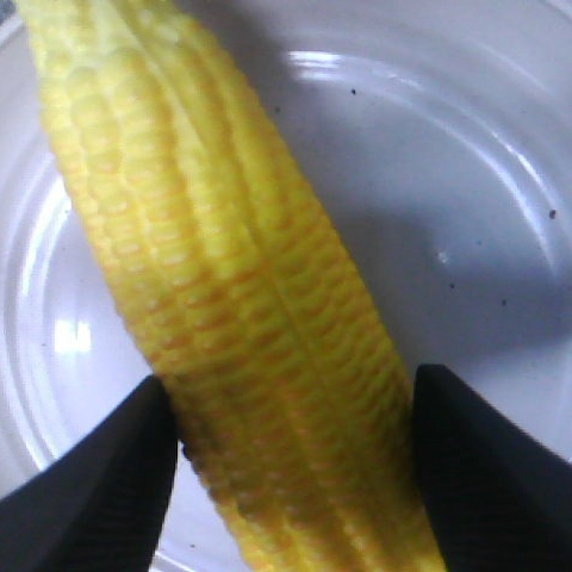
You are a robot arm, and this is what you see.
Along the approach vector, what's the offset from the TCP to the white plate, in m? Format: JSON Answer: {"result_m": 0.037}
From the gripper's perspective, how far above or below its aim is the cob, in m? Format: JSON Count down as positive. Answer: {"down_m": -0.028}
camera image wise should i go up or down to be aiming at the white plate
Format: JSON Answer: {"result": "up"}
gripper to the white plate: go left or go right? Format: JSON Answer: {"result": "right"}
